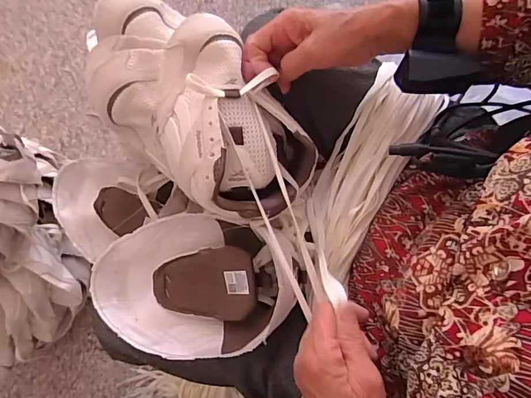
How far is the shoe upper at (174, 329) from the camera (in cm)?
42.4
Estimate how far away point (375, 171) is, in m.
0.438
